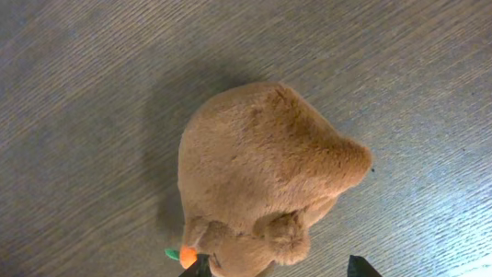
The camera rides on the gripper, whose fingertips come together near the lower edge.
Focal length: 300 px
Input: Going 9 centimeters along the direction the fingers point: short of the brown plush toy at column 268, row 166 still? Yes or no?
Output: no
